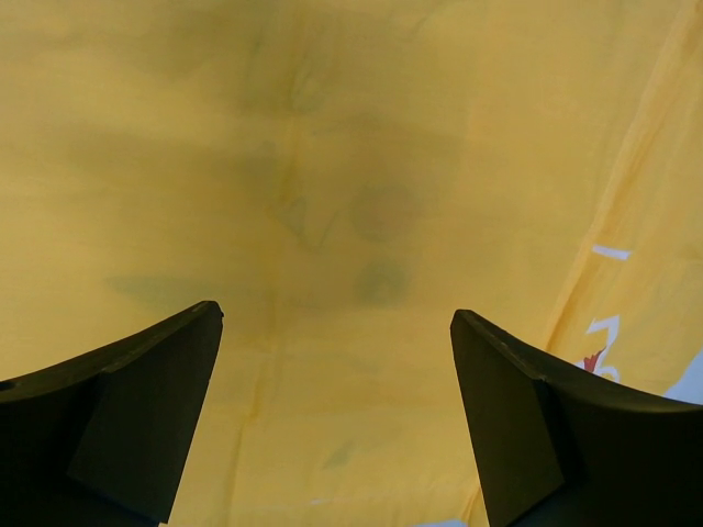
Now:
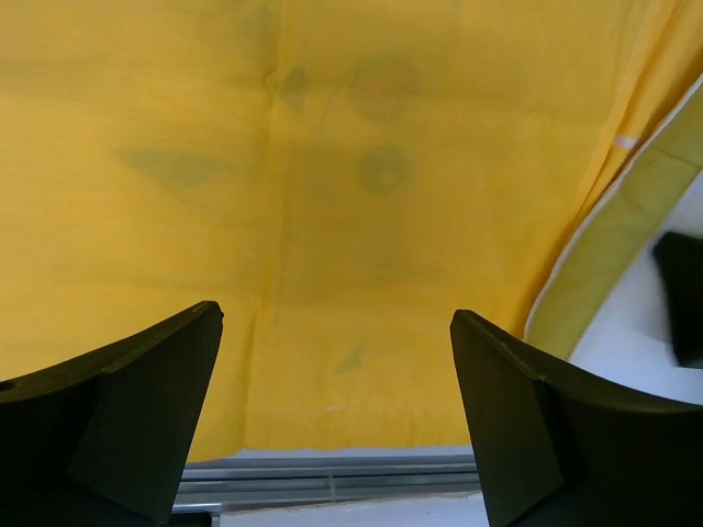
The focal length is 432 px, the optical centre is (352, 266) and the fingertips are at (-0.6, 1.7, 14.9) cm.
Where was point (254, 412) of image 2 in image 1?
[238, 513]
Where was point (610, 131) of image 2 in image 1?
[589, 241]
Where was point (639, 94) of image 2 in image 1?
[617, 210]
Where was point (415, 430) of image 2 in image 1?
[399, 513]
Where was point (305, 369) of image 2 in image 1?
[293, 469]
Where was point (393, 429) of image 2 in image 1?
[378, 514]
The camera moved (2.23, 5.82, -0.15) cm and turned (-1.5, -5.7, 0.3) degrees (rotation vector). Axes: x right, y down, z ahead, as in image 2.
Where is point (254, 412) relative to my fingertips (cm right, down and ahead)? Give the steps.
Match in image 1: (238, 513)
Lens distortion: small
With the camera's turn undone = (238, 513) rotated by (1.5, 5.7, -0.3) degrees = (285, 494)
Shift in y = 494 - 412 = 82 px
Pixels from centre = 494 - 266 = 228 px
Depth = (focal length * move down - pixels from centre * move ahead) / shift = (432 * 5.82 - 228 * (-0.15)) / 82 = (2514.24 - (-34.2)) / 82 = 2548.44 / 82 = 31.1 cm
Right of the camera = (x - centre x) * depth / focal length = (254 - 352) * 31.1 / 432 = -7.1 cm
Down from the camera = (y - centre y) * depth / focal length = (412 - 266) * 31.1 / 432 = 10.5 cm
Offset = (right, down, depth) - fingertips = (-7.1, 10.5, 31.1) - (-0.6, 1.7, 14.9) = (-6.5, 8.8, 16.2) cm
Between the fingers? no
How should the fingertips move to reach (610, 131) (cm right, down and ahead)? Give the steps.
Match in image 1: (589, 241)
Lens distortion: small
With the camera's turn undone = (589, 241) rotated by (1.5, 5.7, -0.3) degrees = (649, 226)
Shift in y = 226 - 131 = 95 px
Pixels from centre = 226 - 266 = -40 px
Depth = (focal length * move down - pixels from centre * move ahead) / shift = (432 * 5.82 - (-40) * (-0.15)) / 95 = (2514.24 - 6) / 95 = 2508.24 / 95 = 26.4 cm
Right of the camera: about 16.0 cm
Down from the camera: about -8.3 cm
Offset = (right, down, depth) - fingertips = (16.0, -8.3, 26.4) - (-0.6, 1.7, 14.9) = (16.6, -10.0, 11.5) cm
Between the fingers? no
